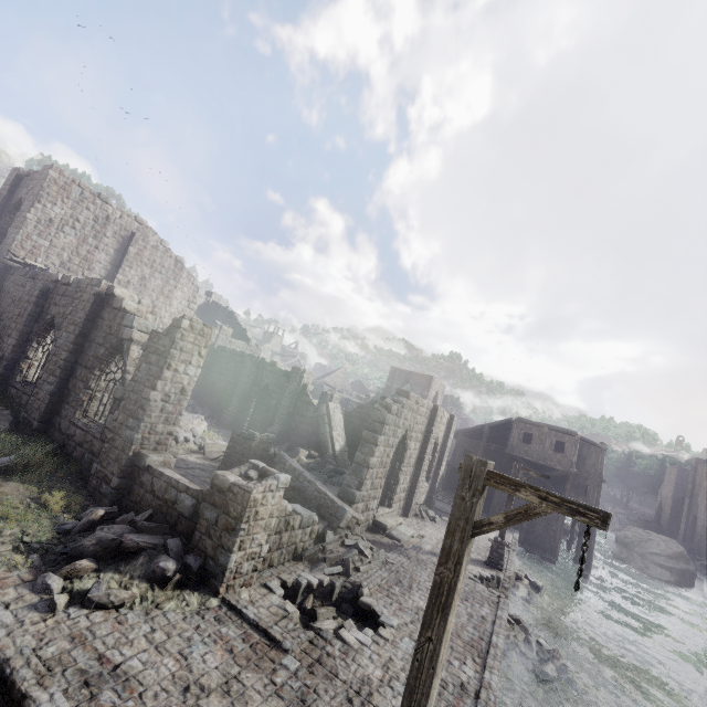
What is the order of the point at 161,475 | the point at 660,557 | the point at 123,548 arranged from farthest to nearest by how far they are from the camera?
the point at 660,557 → the point at 161,475 → the point at 123,548

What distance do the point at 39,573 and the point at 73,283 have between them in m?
12.5

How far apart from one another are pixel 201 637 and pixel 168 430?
6244 mm

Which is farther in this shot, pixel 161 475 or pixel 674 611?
pixel 674 611

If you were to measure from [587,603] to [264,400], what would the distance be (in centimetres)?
2477

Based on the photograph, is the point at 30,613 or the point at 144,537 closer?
the point at 30,613

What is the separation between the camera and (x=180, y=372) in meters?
11.2

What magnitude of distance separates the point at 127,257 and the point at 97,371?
1370 cm

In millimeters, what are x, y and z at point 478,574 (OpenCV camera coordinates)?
(5218, 9217, 14711)

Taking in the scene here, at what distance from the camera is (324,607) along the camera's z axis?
31.2 feet

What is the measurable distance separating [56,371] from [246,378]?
1508cm

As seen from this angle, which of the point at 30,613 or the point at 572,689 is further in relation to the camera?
the point at 572,689

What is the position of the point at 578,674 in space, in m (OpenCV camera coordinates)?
(8.36, 11.94, 13.15)

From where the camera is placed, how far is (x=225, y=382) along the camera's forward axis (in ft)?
96.1

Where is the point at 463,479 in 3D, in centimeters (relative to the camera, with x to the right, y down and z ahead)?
(136, 156, 437)

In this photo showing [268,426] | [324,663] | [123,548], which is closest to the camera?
[324,663]

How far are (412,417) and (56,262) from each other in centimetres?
2210

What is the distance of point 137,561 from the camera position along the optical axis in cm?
761

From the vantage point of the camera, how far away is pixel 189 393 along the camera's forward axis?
11.7 meters

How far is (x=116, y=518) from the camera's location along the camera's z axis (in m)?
9.55

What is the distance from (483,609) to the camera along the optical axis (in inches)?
459

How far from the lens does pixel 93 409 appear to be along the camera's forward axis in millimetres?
12883

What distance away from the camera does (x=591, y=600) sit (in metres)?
22.1
